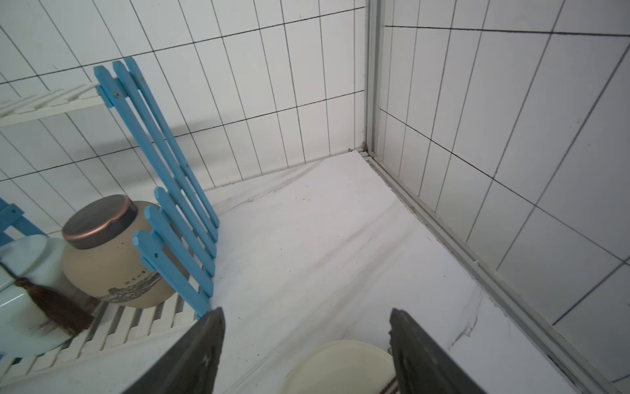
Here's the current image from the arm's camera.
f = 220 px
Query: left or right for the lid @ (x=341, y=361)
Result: right
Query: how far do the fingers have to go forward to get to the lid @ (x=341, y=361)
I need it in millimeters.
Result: 31
